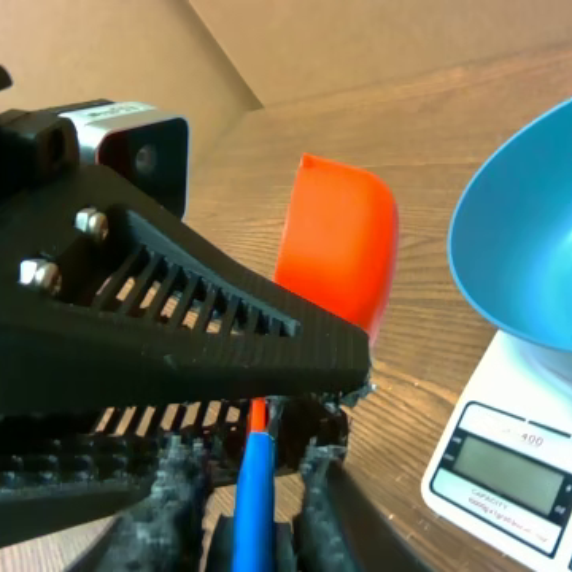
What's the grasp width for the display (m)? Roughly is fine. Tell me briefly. Just about 0.02 m.
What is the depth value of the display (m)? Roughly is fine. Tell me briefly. Maybe 0.27 m.
